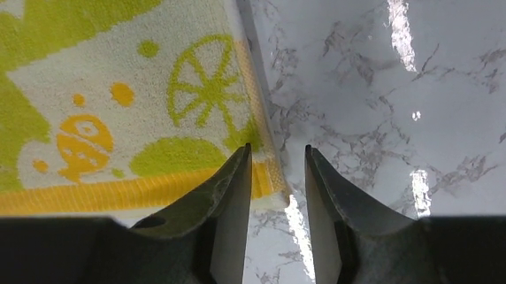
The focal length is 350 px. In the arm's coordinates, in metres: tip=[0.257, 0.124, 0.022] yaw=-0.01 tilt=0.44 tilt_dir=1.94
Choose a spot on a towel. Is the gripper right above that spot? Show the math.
Towel: pixel (130, 93)
Spot straight below the gripper: (282, 139)
Error right in the image ~ -0.066 m
Error up in the image ~ 0.022 m
Image right, in the arm's axes = (cos(yaw), sin(yaw)) = (cos(-0.01), sin(-0.01)) = (1.000, -0.010)
Image up, in the arm's axes = (-sin(yaw), cos(yaw)) = (0.010, 1.000)
Move = error right * image right + error up * image up = -0.066 * (1.000, -0.010) + 0.022 * (0.010, 1.000) = (-0.066, 0.023) m
Goal = tip + move = (0.257, 0.124) + (-0.066, 0.023) = (0.191, 0.147) m
Distance to move = sqrt((-0.066)**2 + 0.023**2) = 0.070 m
Lined up (within 0.02 m)? 0.070 >= 0.02, so no
